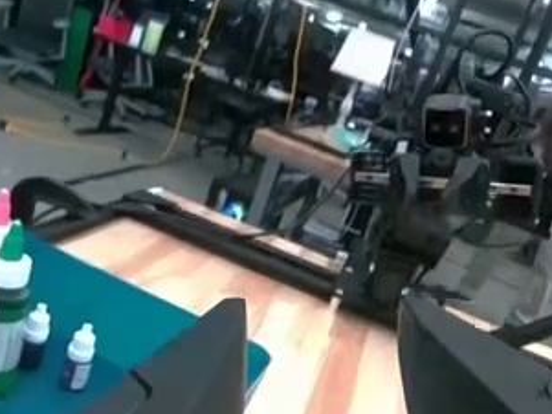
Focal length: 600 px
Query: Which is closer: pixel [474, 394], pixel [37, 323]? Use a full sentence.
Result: Of the two, pixel [474, 394] and pixel [37, 323], the one nearest the camera is pixel [474, 394].
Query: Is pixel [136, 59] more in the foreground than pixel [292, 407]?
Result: no
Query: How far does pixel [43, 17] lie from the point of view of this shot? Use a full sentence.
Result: The distance from the camera to pixel [43, 17] is 512.5 cm.
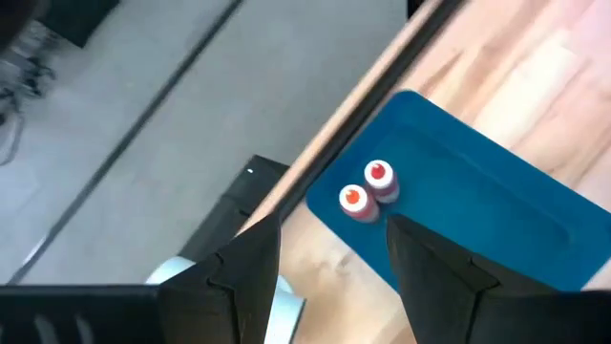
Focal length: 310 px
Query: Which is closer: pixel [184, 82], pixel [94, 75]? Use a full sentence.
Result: Of the two, pixel [184, 82] and pixel [94, 75], the one nearest the camera is pixel [184, 82].
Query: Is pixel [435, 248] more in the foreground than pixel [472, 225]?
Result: yes
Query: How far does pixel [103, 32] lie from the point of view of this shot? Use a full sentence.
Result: The distance from the camera to pixel [103, 32] is 208.2 cm.
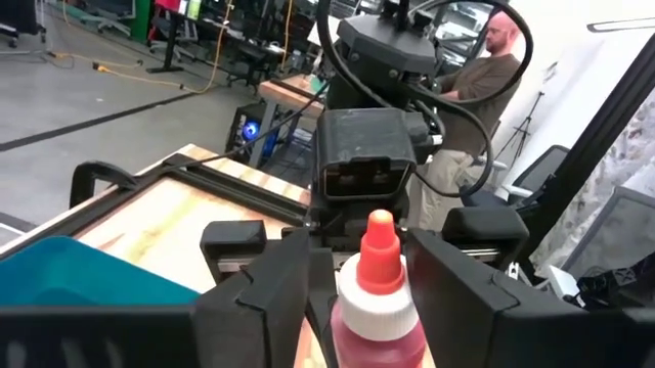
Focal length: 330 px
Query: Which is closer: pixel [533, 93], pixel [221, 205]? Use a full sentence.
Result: Of the two, pixel [533, 93] and pixel [221, 205], the one nearest the camera is pixel [221, 205].
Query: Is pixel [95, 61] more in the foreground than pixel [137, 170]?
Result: no
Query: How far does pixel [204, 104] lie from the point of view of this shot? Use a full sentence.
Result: The distance from the camera to pixel [204, 104] is 361.0 cm.
